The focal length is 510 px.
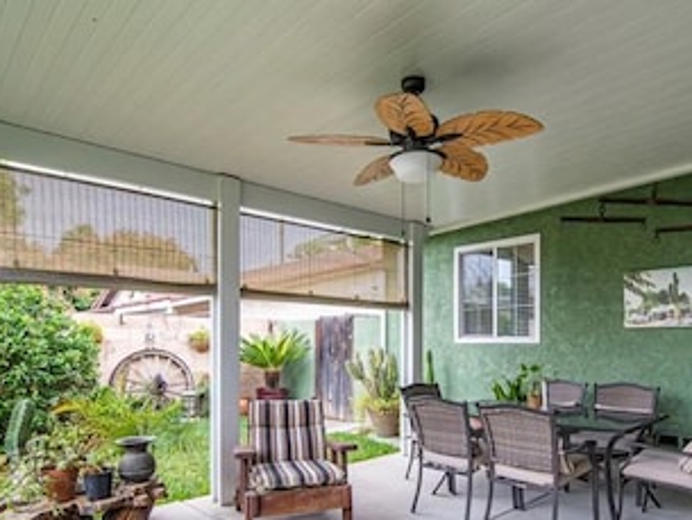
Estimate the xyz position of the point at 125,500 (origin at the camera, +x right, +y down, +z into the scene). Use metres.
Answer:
(-1.38, 1.57, 3.23)

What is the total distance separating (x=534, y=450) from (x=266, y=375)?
218 inches

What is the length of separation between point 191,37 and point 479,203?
11.6ft

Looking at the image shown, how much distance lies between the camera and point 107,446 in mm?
4090

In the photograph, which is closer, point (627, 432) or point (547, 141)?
point (627, 432)

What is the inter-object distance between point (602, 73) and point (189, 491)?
14.8 feet

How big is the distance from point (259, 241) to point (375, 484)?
8.33 ft

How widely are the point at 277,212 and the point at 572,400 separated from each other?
339cm

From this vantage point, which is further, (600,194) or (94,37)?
(600,194)

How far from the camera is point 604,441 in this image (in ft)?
10.0

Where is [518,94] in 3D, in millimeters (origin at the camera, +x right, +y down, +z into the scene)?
(1075, -962, 3146)

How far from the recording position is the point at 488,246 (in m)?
6.13

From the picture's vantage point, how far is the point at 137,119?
12.3 feet

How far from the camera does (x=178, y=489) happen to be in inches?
179

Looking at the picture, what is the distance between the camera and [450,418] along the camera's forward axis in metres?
3.55

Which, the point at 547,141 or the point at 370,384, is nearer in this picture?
the point at 547,141

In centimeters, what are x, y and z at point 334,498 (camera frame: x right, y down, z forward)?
(-6, 165, 328)

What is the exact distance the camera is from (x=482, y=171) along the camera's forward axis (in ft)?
10.4

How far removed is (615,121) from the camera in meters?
3.47

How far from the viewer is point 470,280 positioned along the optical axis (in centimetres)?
637

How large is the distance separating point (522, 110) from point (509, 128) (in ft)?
2.93

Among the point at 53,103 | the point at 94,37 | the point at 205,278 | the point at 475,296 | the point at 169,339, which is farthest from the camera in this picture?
the point at 169,339

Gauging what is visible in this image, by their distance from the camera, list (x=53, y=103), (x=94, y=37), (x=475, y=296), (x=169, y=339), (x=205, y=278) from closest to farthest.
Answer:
(x=94, y=37) → (x=53, y=103) → (x=205, y=278) → (x=475, y=296) → (x=169, y=339)
